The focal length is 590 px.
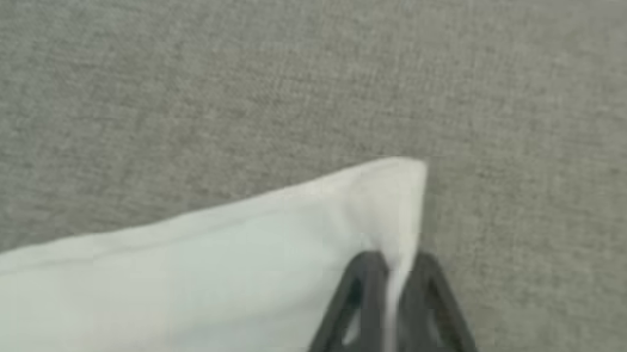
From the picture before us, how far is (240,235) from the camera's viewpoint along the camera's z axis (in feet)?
0.335

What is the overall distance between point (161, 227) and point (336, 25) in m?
0.054

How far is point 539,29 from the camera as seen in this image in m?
0.124

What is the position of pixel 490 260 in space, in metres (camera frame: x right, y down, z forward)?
(0.030, 0.014, 0.097)

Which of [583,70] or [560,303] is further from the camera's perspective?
[583,70]

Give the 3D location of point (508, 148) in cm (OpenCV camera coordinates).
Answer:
(3.7, -0.5, 10.8)

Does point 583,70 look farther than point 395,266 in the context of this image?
Yes

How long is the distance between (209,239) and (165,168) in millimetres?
15

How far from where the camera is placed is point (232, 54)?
119mm

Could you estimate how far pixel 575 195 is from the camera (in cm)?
10.2

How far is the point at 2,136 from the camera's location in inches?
4.37

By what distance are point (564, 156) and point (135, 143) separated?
7.9 cm

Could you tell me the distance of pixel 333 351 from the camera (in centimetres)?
8.0

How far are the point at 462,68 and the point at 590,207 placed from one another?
38 mm

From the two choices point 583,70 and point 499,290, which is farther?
point 583,70

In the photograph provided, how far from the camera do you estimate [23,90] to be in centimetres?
11.5

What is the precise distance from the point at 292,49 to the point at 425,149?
0.034 metres

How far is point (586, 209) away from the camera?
10.1cm

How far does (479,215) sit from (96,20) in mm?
83

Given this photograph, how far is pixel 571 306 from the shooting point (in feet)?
0.306

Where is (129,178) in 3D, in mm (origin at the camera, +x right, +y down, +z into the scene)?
(-31, 1, 107)
